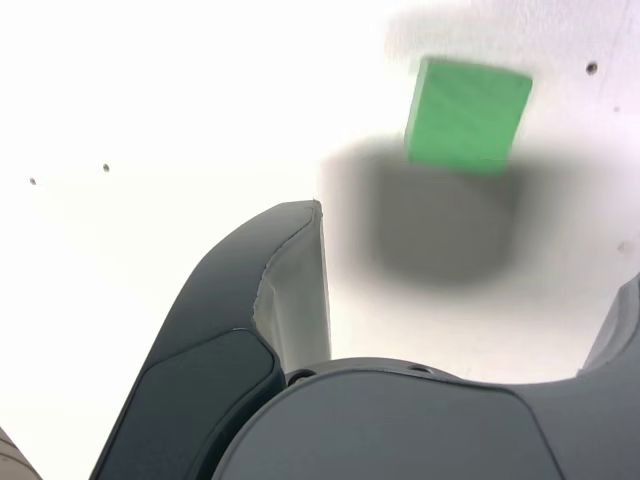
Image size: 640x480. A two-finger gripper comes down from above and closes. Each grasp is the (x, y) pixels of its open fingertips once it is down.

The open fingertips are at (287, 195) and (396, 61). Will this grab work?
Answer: No

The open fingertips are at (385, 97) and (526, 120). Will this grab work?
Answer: Yes

